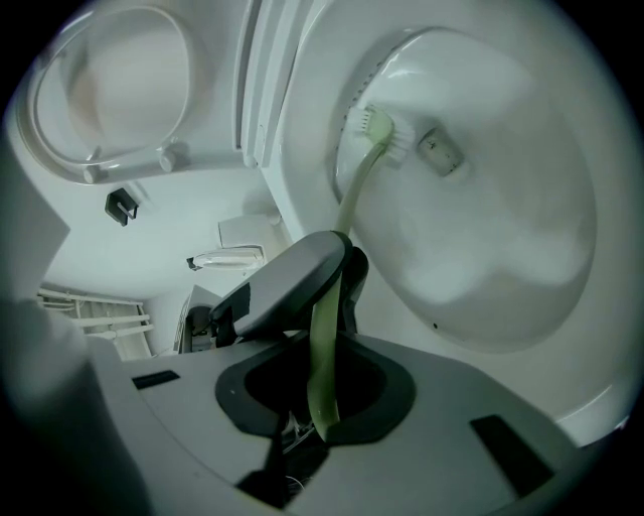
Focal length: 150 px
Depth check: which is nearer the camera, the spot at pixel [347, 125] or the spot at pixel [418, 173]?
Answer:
Looks like the spot at pixel [347, 125].
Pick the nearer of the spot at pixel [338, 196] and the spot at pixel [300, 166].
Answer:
The spot at pixel [300, 166] is in front.
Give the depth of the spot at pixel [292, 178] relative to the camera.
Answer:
Around 22.6 cm.
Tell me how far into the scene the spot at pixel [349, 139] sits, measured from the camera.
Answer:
Looks like 24.2 cm.
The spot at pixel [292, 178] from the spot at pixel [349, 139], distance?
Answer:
It's about 14.0 cm.
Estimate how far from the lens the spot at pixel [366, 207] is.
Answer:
26.1 cm from the camera.
